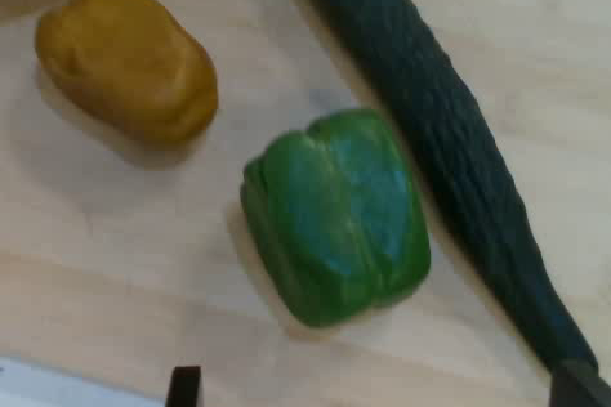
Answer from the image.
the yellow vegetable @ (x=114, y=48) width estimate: 5.8 centimetres
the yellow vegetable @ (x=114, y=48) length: 8.3 centimetres
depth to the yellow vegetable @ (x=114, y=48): 34.8 centimetres
